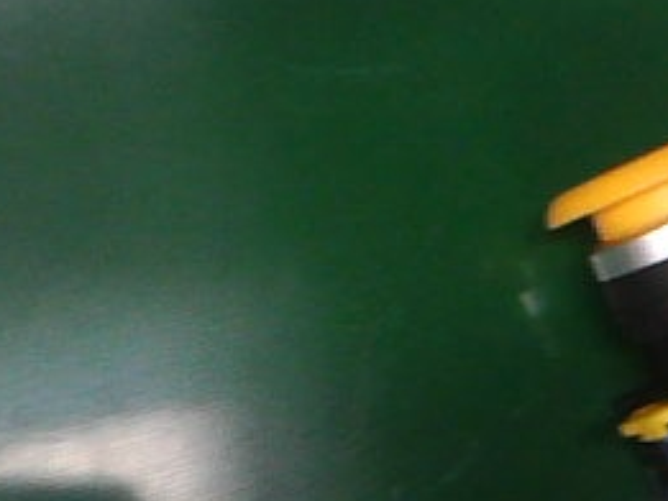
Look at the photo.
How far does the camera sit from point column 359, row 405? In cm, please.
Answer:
The camera is 22.7 centimetres from point column 359, row 405.
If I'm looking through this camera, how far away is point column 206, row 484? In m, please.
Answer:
Depth: 0.220 metres.
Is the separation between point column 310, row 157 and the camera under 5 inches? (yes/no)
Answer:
no
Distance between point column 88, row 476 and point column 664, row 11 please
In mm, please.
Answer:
Roughly 141 millimetres.
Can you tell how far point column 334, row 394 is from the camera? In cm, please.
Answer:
The depth is 22.7 centimetres.
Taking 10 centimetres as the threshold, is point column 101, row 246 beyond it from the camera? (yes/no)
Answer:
yes
